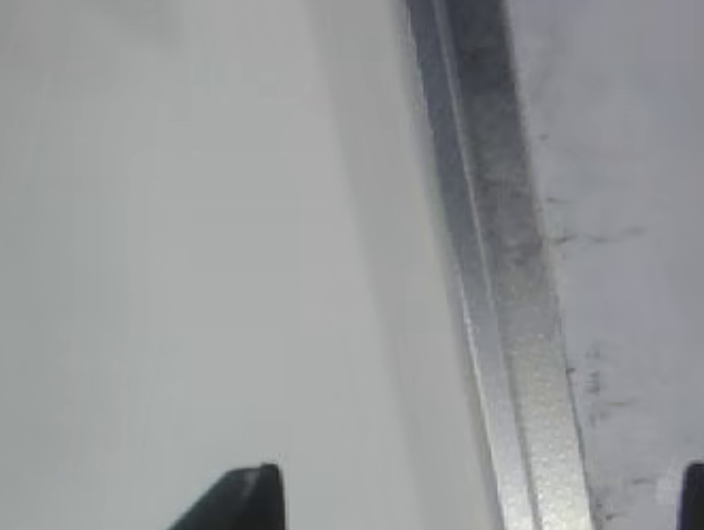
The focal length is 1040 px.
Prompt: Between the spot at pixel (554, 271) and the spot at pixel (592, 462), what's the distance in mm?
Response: roughly 41 millimetres

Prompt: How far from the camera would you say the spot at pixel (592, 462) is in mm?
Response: roughly 205 millimetres

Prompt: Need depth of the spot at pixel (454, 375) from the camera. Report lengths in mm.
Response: roughly 204 millimetres

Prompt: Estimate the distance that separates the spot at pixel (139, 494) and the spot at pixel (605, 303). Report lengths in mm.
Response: roughly 99 millimetres

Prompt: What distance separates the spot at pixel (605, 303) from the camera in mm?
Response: roughly 195 millimetres

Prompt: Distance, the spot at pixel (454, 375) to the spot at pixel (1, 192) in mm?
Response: roughly 90 millimetres

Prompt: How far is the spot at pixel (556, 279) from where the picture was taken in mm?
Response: roughly 194 millimetres

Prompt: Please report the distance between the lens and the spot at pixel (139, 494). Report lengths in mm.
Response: roughly 213 millimetres

